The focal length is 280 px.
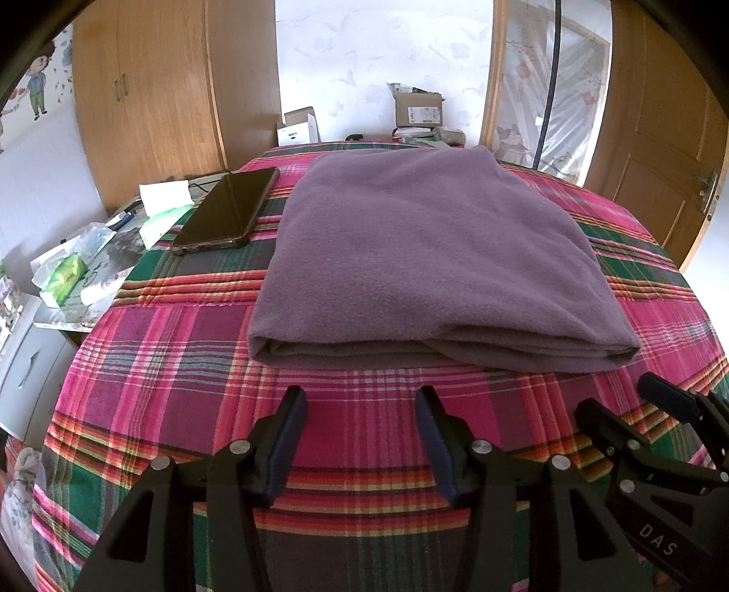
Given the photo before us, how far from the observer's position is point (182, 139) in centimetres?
72.7

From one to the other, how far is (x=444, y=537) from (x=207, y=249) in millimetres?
262

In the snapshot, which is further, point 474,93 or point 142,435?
point 474,93

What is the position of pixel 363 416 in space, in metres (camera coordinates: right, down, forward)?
(0.002, 0.046, 0.128)

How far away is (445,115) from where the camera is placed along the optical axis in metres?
1.021

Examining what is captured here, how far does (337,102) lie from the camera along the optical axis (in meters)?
1.064

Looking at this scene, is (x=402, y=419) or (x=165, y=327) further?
(x=165, y=327)

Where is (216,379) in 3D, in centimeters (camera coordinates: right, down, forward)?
(-8.0, 3.3, 13.9)

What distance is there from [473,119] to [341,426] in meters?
1.438

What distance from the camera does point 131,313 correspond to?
0.566 feet

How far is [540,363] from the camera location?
0.438ft

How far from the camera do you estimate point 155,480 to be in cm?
5.5

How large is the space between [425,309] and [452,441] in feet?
0.172

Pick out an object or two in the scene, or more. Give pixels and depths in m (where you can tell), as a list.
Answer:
- purple fleece garment (433, 255)
- brown cardboard box (418, 109): 0.967 m
- white box (299, 130): 1.131 m
- dark phone (226, 207)
- plaid cloth (173, 346): 0.152 m

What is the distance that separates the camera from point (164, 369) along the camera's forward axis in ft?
0.463

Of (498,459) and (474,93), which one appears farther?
(474,93)

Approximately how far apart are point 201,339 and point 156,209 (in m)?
0.542

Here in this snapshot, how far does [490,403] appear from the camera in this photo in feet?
0.419
